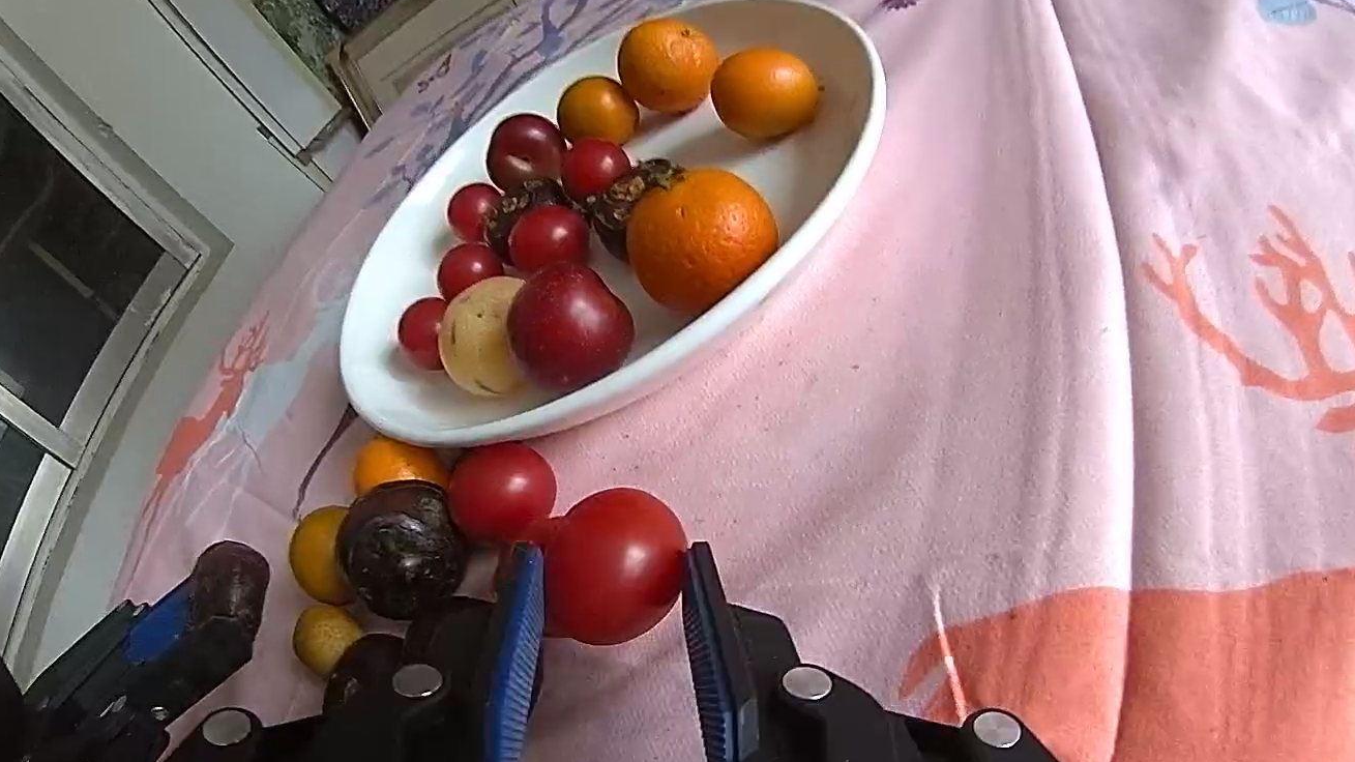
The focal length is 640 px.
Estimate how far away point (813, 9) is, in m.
0.220
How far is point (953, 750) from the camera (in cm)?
6.5
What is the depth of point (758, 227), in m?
0.170
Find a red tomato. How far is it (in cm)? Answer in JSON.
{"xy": [616, 563], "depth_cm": 12.1}
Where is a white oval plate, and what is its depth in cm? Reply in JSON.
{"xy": [828, 214], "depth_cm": 15.4}
